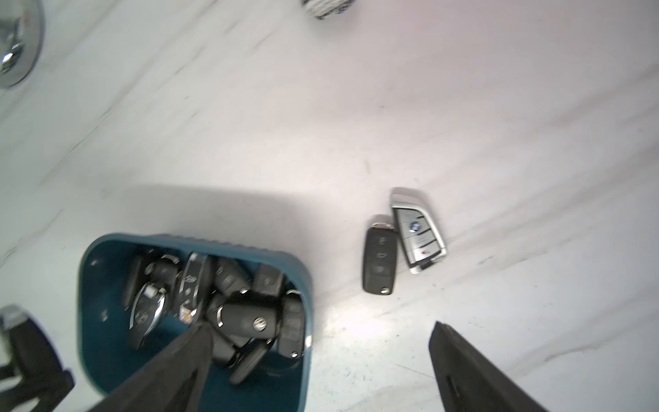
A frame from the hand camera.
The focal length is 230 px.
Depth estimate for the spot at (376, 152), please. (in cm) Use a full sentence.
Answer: In camera coordinates, the spot at (376, 152) has a depth of 24.3 cm.
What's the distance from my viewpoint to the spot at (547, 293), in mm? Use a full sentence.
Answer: The spot at (547, 293) has a depth from the camera of 223 mm.
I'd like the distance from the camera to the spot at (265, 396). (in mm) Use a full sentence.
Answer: The spot at (265, 396) has a depth from the camera of 240 mm.
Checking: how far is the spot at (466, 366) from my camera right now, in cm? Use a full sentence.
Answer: Seen from the camera, the spot at (466, 366) lies at a depth of 7.5 cm.
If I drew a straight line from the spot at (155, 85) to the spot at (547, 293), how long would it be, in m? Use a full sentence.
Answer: The direct distance between the spot at (155, 85) and the spot at (547, 293) works out to 0.479 m.
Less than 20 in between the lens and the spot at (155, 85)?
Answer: Yep.
